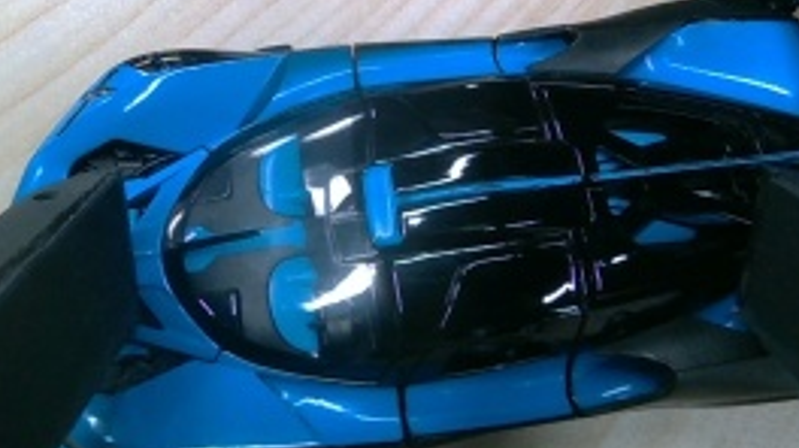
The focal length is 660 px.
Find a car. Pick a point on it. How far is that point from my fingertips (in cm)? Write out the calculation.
Where the fingertips would meet: pixel (428, 198), depth ≈ 11.4 cm
Car: pixel (440, 216), depth ≈ 9.5 cm
Forward = object depth - fingertip depth = 9.5 - 11.4 = -1.9 cm
Right of the fingertips ≈ 0.0 cm
Down from the fingertips ≈ 0.1 cm
Straight-line distance = √(forward² + right² + down²) = √((-1.9)² + 0.0² + 0.1²) = 1.9 cm
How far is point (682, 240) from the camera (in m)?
0.093
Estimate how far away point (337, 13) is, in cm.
14.3
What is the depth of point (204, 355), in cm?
9.4
